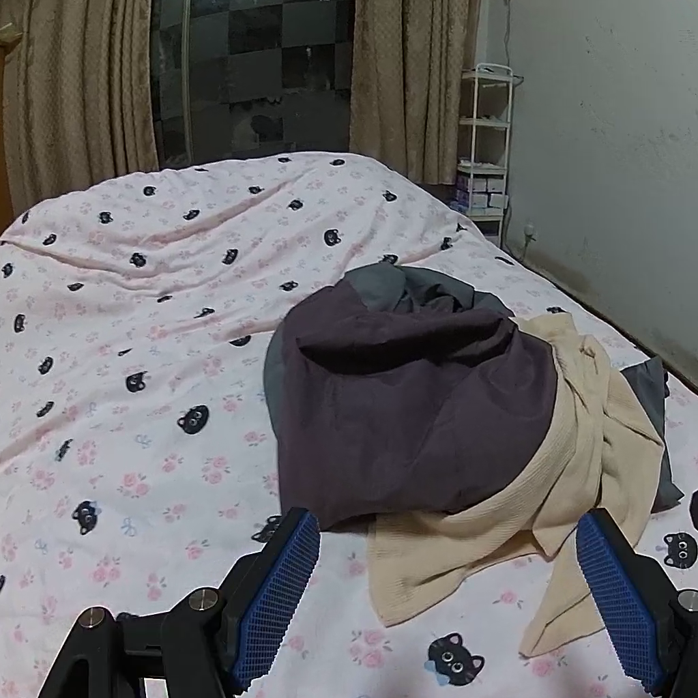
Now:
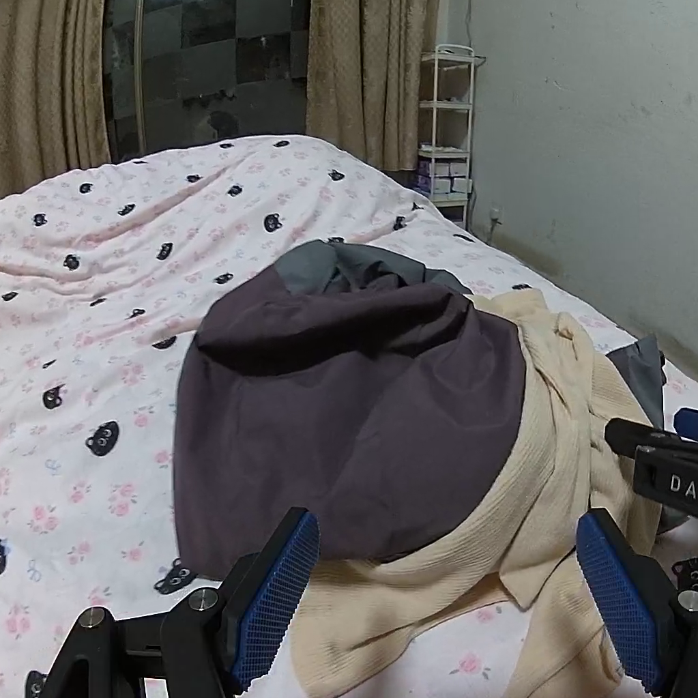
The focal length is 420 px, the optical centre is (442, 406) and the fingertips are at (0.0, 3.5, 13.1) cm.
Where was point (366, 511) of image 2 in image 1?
[443, 473]
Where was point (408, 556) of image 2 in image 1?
[466, 510]
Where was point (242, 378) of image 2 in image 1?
[334, 375]
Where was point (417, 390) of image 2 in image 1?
[477, 390]
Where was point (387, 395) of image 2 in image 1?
[455, 393]
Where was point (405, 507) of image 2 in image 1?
[470, 471]
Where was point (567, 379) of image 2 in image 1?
[588, 388]
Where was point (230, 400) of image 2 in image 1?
[326, 392]
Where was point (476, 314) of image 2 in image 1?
[520, 335]
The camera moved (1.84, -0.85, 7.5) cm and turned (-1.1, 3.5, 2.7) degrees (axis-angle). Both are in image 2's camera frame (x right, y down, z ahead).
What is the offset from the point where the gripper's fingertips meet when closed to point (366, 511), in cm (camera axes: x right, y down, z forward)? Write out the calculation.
Same point in image 1: (443, 473)
Lens distortion: small
With the camera's turn undone = (443, 473) rotated by (1.1, -3.5, -2.7) degrees = (420, 465)
Disparity in x = 420 − 366 = 54 px
Pixels from centre = 420 − 442 = -22 px
Depth = (focal length × move right − pixels from centre × move ahead) ÷ disparity = (420 × 1.84 − (-22) × 7.5) ÷ 54 = (772.8 − (-165)) ÷ 54 = 937.8 ÷ 54 = 17.4 cm
Right of the camera ≈ -3.3 cm
Down from the camera ≈ 4.5 cm
Offset = (right, down, depth) − fingertips = (-3.3, 4.5, 17.4) − (0.0, 3.5, 13.1) = (-3.3, 1.0, 4.3) cm
Is that point where the fingertips would close? no
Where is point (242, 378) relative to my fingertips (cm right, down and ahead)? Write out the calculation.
Same point in image 1: (334, 375)
Lens distortion: too large to triangulate
Estimated depth ≈ 22.9 cm
Right of the camera ≈ -11.9 cm
Down from the camera ≈ -1.7 cm
Offset = (right, down, depth) − fingertips = (-11.9, -1.7, 22.9) − (0.0, 3.5, 13.1) = (-11.9, -5.2, 9.8) cm
Is that point where the fingertips would close? no
